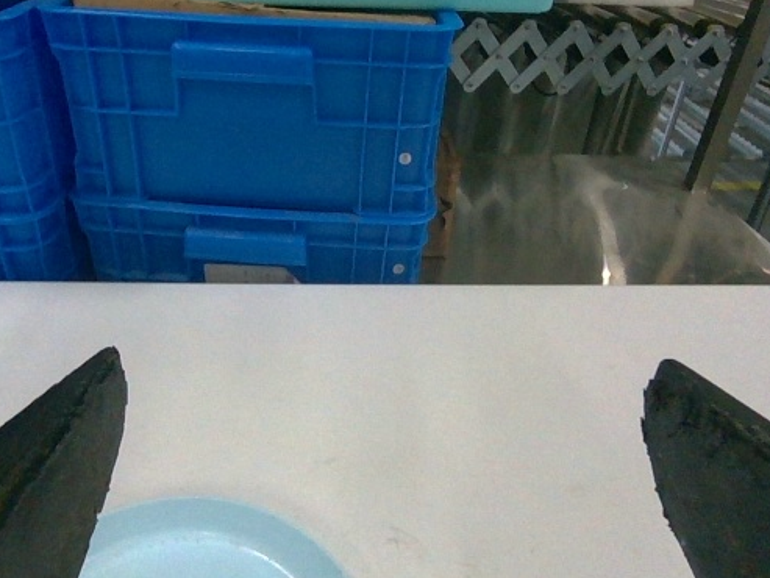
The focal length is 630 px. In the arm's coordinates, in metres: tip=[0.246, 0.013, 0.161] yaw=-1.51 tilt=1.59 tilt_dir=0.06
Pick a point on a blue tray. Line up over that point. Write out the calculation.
Blue tray: pixel (211, 555)
Spot straight below the gripper: below the image
Gap right in the image ~ -0.066 m
Gap up in the image ~ 0.115 m
Image right, in the arm's axes = (cos(yaw), sin(yaw)) = (cos(-1.51), sin(-1.51)) = (0.061, -0.998)
Image up, in the arm's axes = (-sin(yaw), cos(yaw)) = (0.998, 0.061)
Move = gap right * image right + gap up * image up = -0.066 * (0.061, -0.998) + 0.115 * (0.998, 0.061) = (0.111, 0.073) m
Target = tip + move = (0.246, 0.013) + (0.111, 0.073) = (0.357, 0.086) m
Distance to move = sqrt(0.111**2 + 0.073**2) = 0.133 m
Already lined up (within 0.02 m)? 0.133 >= 0.02, so no
